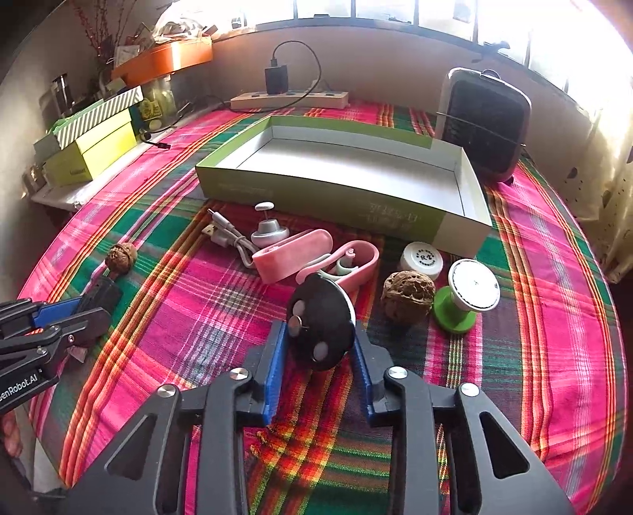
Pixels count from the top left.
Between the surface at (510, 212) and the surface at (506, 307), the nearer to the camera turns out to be the surface at (506, 307).
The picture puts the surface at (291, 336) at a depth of 11.3 centimetres.
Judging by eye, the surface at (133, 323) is 12.8 centimetres from the camera.
